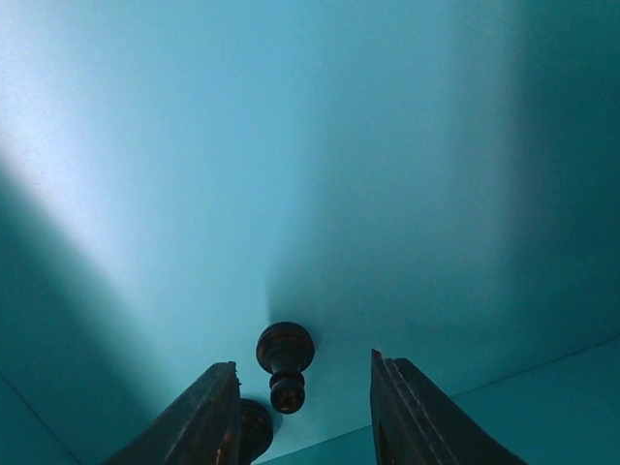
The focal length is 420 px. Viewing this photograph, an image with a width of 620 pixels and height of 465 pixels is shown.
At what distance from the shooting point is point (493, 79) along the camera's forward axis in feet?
0.31

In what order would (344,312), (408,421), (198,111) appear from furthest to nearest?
(344,312), (198,111), (408,421)

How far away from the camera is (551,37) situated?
92mm

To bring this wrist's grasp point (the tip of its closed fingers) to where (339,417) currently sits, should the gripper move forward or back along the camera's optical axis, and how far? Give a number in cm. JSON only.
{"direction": "forward", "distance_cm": 3.2}

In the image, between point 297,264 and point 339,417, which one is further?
point 339,417

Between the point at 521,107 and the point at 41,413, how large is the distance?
0.15 meters

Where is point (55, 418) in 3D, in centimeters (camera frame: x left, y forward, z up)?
(7.4, 11.9, -5.4)

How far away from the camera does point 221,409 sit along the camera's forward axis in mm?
77

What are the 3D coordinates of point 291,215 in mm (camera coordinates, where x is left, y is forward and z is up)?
(5, 101, 4)

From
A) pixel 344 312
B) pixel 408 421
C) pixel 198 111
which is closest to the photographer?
pixel 408 421

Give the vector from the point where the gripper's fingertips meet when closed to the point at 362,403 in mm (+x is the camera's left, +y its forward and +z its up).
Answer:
(-15, 31, -17)

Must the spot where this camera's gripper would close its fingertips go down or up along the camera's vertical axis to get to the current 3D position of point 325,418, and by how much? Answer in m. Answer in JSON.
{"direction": "down", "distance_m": 0.023}

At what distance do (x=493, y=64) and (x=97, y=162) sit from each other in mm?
91

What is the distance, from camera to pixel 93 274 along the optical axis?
0.338 ft

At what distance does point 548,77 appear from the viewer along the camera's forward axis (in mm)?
95

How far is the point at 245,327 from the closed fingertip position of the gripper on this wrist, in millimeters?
27

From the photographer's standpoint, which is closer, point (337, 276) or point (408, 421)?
point (408, 421)

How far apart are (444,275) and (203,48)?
8.0 centimetres

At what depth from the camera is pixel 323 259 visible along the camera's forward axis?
10.7 centimetres

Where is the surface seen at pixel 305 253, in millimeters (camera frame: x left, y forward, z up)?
(1, 105, -5)

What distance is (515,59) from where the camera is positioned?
0.09 m

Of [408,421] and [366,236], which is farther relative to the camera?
[366,236]

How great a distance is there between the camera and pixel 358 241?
0.11 m

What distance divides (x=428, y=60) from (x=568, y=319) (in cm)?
8.4

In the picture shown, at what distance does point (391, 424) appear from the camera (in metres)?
0.08

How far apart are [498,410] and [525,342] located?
21 mm
